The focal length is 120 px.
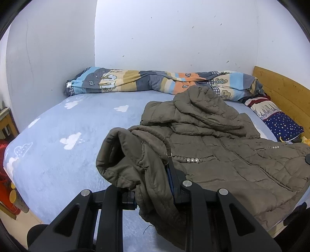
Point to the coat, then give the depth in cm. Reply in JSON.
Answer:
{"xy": [223, 155], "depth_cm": 28.8}

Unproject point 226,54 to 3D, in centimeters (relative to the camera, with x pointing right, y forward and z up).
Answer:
(80.4, 94.8, 83.6)

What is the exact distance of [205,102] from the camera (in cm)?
39.4

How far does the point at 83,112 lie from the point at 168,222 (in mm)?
632

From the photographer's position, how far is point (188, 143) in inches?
12.99

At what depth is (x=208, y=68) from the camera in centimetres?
108.4

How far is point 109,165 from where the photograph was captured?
3.32 inches

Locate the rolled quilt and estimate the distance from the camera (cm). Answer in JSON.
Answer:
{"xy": [155, 81], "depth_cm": 78.8}

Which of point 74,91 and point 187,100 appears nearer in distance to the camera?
point 187,100

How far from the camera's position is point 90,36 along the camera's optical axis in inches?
34.00

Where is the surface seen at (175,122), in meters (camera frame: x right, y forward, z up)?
(0.068, 0.368, 0.022)

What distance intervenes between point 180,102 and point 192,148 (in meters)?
0.176

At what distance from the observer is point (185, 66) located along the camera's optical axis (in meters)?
1.113

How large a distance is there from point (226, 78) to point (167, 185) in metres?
1.018

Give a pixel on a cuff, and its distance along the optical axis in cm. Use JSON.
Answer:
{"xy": [114, 155], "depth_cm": 8.7}

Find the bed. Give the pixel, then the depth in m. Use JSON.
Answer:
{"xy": [58, 151], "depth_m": 0.306}

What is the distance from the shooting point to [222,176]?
23.1cm

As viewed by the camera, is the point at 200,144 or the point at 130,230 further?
the point at 200,144

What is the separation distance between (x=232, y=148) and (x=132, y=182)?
0.345m

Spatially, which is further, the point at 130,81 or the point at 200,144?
the point at 130,81

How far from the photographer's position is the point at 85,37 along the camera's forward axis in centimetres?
79.8
